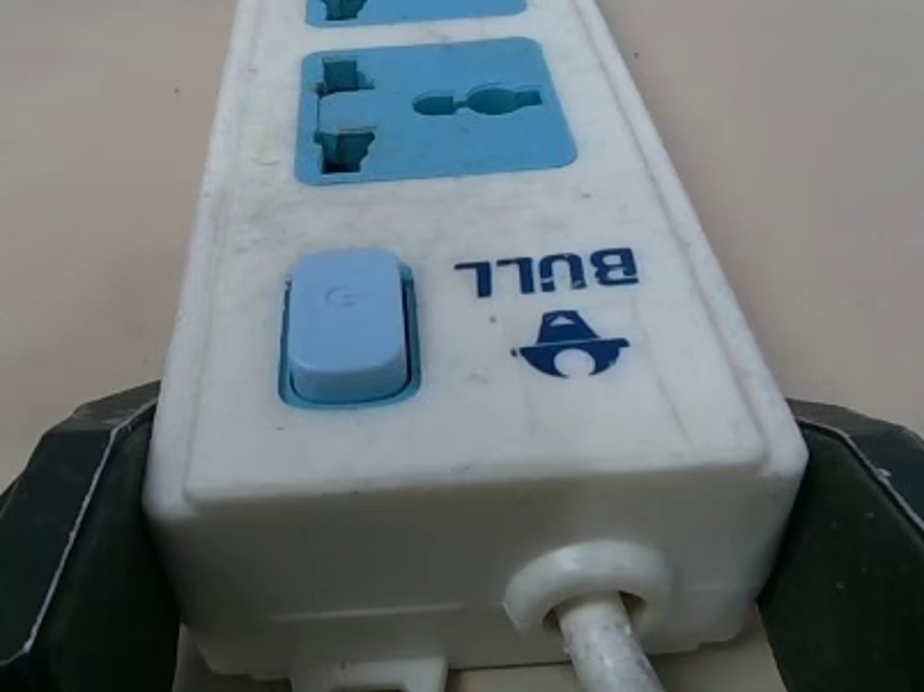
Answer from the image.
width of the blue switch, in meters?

Best guess: 0.010 meters.

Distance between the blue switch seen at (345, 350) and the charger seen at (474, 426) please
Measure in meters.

About 0.013 meters, straight-line.

